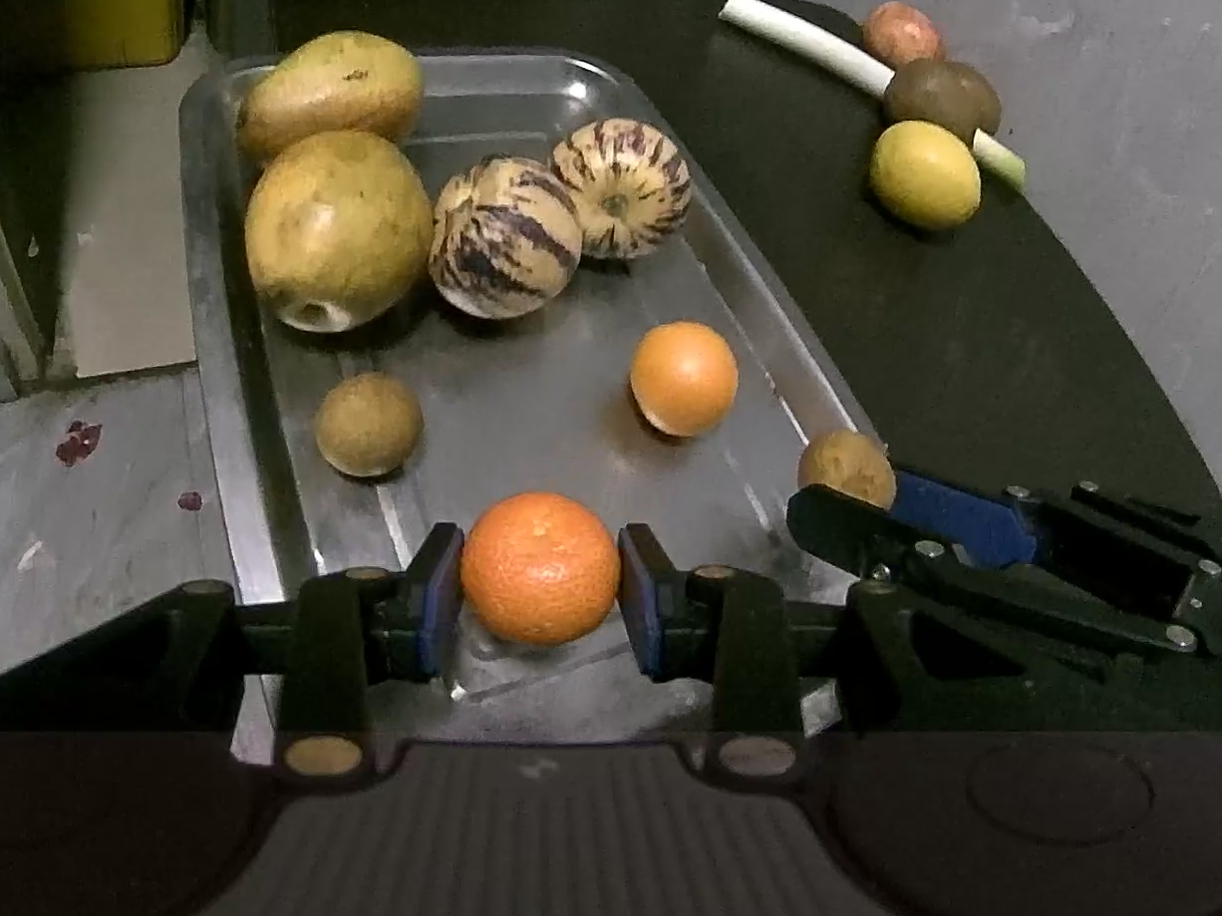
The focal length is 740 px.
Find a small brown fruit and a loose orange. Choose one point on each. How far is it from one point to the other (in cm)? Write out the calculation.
Small brown fruit: pixel (370, 425), depth ≈ 18.4 cm
Loose orange: pixel (684, 377), depth ≈ 21.5 cm
Gap across the image ≈ 8.6 cm
Depth gap = 21.5 - 18.4 = 3.1 cm
Distance = √(gap across the image² + depth gap²) = √(8.6² + 3.1²) = 9.1 cm
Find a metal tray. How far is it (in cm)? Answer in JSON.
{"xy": [215, 310], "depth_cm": 20.1}
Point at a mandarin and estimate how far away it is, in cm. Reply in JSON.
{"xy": [539, 566], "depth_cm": 14.2}
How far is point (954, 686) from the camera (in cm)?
6.5
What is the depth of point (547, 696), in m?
0.176
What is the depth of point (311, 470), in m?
0.197
